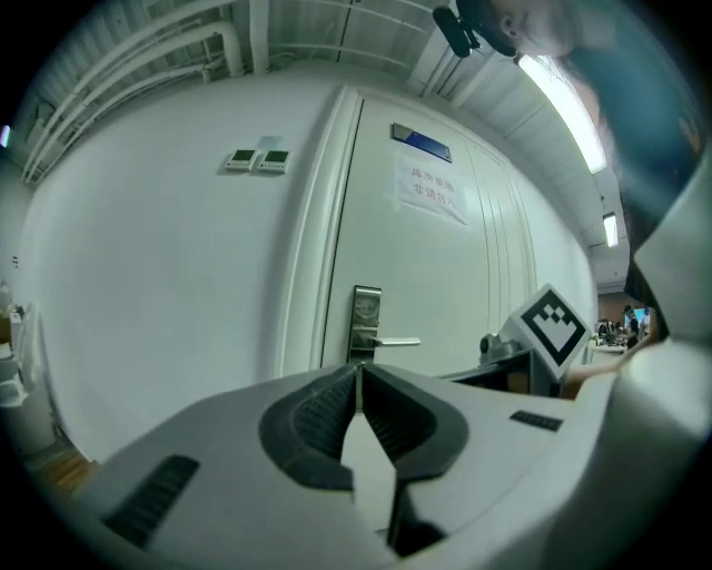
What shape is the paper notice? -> Rectangular
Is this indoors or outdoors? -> Indoors
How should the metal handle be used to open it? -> Grip it and press down gently
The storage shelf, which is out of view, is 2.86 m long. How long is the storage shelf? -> 2.86 m
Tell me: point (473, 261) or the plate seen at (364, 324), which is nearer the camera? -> the plate seen at (364, 324)
